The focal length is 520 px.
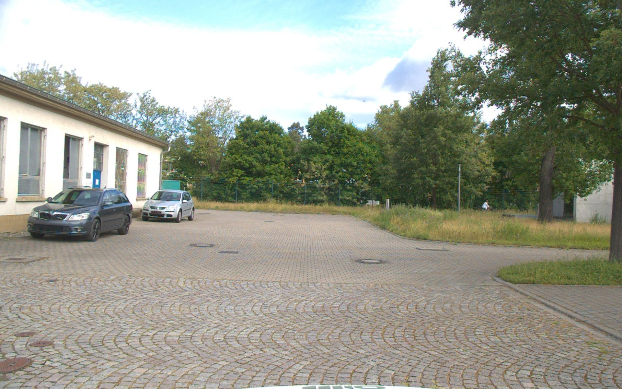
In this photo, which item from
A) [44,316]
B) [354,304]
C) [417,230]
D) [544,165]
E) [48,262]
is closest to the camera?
[44,316]

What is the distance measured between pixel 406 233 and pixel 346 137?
40.8m

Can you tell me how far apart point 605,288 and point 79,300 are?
8.40m

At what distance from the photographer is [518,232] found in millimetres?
18099

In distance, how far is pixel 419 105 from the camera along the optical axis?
44191 millimetres

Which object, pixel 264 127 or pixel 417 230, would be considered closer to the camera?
pixel 417 230

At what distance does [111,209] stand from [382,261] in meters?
8.76

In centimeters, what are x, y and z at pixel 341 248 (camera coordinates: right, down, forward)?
(78, 164, 1573)

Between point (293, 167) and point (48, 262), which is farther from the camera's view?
point (293, 167)

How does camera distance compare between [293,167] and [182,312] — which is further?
[293,167]

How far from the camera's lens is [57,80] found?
5909cm

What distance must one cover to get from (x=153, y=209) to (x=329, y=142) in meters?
37.3

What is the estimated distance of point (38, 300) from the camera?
23.4 feet

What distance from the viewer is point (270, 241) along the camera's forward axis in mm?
17482

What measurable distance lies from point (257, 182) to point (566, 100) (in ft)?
157

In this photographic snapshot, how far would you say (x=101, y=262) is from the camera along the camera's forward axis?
11037mm

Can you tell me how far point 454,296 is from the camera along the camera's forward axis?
818 centimetres

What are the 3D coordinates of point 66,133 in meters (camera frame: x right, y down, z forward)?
(-9.10, -2.02, 19.05)

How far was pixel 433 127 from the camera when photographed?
4281 centimetres

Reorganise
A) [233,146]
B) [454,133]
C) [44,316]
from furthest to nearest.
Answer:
[233,146] > [454,133] > [44,316]

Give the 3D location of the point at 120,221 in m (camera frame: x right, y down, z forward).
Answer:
(-6.27, 0.92, 16.71)

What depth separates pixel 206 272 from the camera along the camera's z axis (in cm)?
1012

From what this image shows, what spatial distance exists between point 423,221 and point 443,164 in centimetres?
2711
